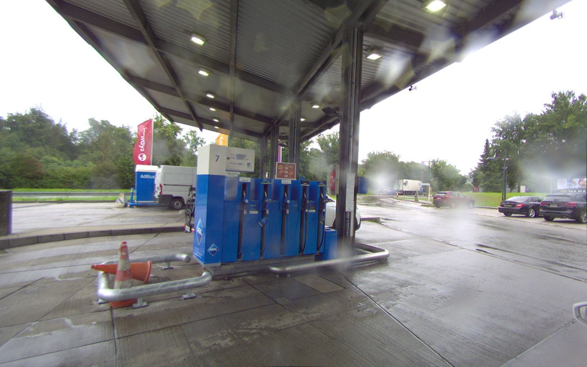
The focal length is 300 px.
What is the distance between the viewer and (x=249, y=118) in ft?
63.1

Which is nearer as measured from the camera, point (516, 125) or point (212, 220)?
point (212, 220)

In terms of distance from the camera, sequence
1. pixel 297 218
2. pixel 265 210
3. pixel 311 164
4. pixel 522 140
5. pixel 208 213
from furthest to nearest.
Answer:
pixel 311 164
pixel 522 140
pixel 297 218
pixel 265 210
pixel 208 213

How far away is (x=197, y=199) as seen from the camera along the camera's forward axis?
4794 mm

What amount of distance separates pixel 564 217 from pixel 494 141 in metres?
35.0

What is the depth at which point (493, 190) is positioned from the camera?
40135 millimetres

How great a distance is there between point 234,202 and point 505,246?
7245 mm

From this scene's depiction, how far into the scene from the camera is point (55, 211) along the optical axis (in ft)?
45.9

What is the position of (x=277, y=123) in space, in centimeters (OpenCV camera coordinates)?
(-108, -357, 1797)

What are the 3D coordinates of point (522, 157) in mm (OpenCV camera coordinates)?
(33213, -3902, 44099)

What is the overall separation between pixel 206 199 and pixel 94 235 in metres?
5.24

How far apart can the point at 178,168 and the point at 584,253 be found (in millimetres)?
17214

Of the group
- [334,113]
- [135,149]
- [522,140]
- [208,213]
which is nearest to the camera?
[208,213]

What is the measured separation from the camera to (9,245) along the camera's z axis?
22.4 feet

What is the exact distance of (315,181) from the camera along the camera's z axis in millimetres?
5712

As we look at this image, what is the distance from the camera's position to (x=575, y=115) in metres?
41.0

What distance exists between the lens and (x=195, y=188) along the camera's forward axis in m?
4.80

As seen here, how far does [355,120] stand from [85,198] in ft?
72.8

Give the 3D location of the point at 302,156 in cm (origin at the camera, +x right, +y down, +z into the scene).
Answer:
(116, -500, 5270)

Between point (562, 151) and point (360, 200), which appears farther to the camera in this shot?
point (562, 151)

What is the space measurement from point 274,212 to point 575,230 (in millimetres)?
13157

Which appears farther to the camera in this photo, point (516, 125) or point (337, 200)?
point (516, 125)

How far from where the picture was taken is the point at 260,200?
16.6ft
